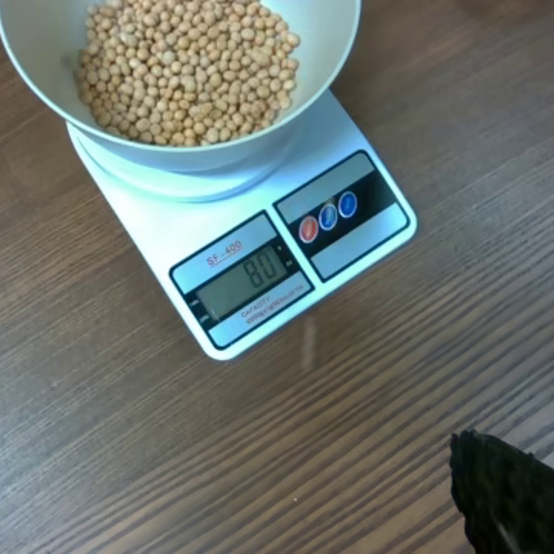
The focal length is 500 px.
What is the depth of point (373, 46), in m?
0.34
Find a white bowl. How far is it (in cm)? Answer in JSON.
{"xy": [42, 23], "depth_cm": 24.5}
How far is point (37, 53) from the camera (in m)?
0.24
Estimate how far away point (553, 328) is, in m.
0.31
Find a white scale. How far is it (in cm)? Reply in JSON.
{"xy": [299, 216], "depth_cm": 29.5}
